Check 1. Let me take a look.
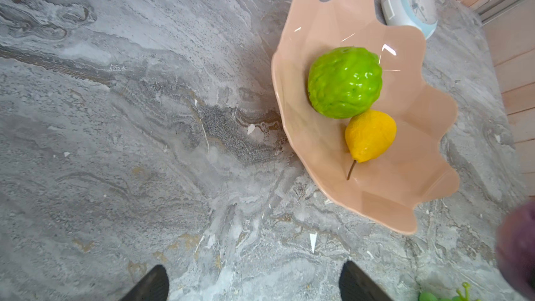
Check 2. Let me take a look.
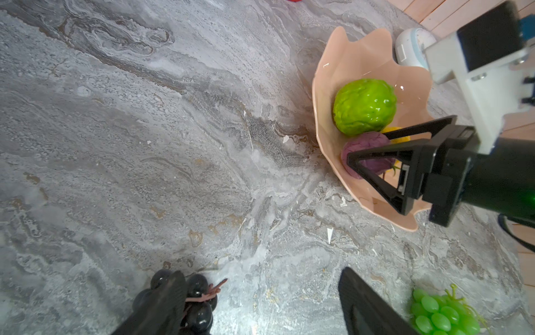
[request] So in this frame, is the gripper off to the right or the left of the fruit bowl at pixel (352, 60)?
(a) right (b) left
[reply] b
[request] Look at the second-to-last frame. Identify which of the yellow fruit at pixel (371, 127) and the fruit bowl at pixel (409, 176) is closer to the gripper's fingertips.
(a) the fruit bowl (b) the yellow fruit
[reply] b
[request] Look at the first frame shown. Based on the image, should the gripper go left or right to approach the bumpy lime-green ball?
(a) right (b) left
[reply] a
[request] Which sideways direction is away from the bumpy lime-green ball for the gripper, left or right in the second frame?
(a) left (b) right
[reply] a
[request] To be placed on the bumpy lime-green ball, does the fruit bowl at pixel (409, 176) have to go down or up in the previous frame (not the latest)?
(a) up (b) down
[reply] a
